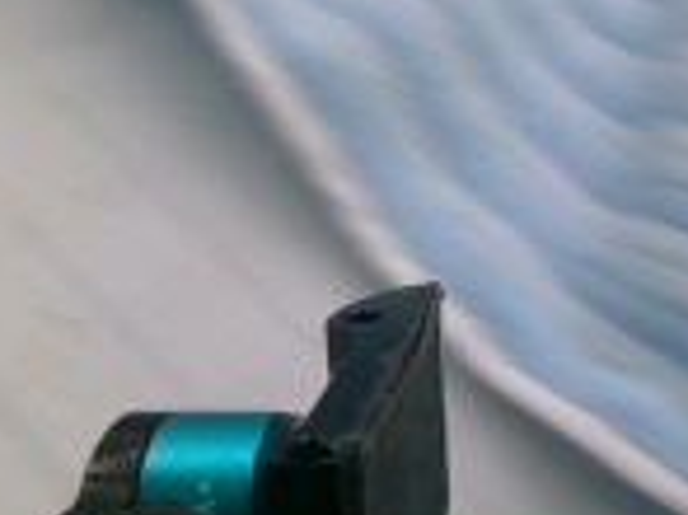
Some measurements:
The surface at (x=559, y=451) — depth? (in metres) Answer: 0.147 m
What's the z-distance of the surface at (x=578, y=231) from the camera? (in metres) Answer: 0.177 m
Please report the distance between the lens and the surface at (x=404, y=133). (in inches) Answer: 7.6 in
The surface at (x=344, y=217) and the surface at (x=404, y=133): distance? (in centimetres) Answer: 2.5 cm
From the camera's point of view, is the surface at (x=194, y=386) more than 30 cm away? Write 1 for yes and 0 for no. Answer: 0
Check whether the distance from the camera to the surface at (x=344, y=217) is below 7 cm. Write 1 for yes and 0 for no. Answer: 0
